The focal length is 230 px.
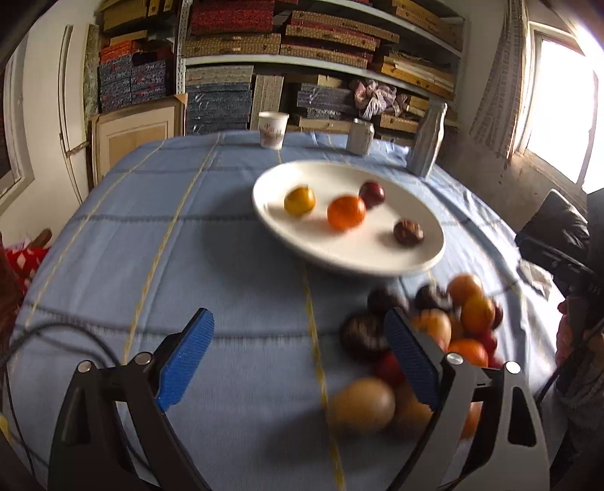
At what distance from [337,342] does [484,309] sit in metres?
0.143

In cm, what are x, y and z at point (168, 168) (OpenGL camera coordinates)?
(-25.8, 15.9, -39.0)

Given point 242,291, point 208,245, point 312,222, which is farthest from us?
point 312,222

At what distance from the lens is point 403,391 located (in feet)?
0.394

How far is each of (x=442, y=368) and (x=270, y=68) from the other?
1593mm

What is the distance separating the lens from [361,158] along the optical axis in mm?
544

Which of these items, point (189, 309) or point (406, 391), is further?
point (189, 309)

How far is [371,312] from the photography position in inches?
7.17

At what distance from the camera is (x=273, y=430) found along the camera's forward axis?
118 millimetres

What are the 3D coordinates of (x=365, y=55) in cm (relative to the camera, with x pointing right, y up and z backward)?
(43.3, 123.8, -105.8)

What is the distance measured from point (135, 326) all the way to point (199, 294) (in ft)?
0.227

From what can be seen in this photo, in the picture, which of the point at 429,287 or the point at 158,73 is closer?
the point at 429,287

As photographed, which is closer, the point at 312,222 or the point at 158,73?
the point at 312,222

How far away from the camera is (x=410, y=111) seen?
3.886 feet

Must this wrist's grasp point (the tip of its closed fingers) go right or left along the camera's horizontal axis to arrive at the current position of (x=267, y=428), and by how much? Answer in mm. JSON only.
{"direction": "left", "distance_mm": 21}

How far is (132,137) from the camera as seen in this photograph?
3.131 feet

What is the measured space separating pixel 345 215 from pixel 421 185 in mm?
344

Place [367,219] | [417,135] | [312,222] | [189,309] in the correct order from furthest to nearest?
[417,135], [367,219], [312,222], [189,309]

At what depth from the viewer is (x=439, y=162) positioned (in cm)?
156.9

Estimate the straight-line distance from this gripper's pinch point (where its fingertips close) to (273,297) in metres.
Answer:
0.079

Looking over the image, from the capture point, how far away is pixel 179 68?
2.885ft

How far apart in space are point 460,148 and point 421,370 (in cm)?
191.2

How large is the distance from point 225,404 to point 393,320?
12.3 cm

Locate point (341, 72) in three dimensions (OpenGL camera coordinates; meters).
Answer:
(0.284, 1.153, -1.182)

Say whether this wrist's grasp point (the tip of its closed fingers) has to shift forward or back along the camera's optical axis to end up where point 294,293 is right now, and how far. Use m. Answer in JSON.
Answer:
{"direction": "forward", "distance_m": 0.082}

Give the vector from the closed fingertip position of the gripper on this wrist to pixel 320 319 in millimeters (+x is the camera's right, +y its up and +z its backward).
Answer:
(19, -26, -63)

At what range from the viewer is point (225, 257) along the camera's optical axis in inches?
9.29
